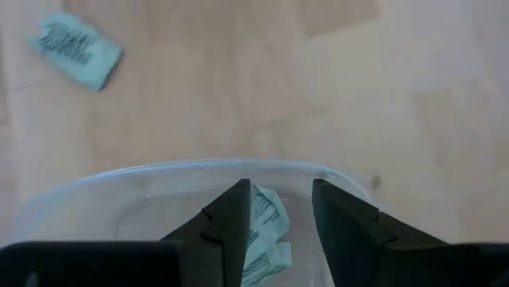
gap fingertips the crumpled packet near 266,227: 23 mm
